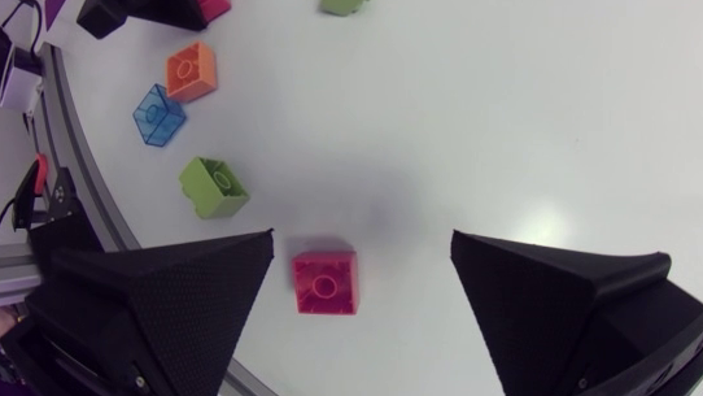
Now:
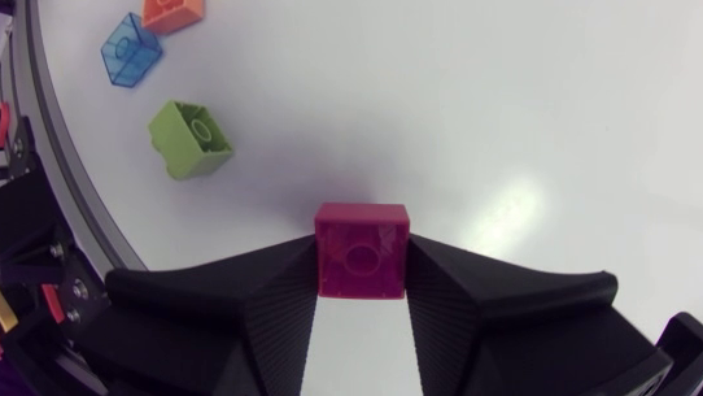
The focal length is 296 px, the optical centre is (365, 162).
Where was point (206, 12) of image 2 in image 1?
[219, 82]
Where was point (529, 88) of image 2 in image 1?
[494, 116]
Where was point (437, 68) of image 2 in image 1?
[408, 112]
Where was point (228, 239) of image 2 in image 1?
hidden
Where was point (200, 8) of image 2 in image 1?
[213, 80]
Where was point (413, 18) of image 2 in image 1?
[384, 73]
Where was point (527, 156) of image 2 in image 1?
[498, 176]
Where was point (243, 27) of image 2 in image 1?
[250, 94]
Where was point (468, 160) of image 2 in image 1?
[443, 186]
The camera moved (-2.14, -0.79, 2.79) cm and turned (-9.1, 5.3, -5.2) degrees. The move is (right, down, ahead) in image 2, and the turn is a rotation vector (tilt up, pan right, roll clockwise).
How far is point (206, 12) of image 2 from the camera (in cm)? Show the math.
In image 1: (219, 82)
Lens distortion: too large to triangulate
Depth by eye ≈ 13.4 cm
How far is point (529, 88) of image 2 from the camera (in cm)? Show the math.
In image 1: (494, 116)
Lens distortion: too large to triangulate
Depth by eye ≈ 13.4 cm
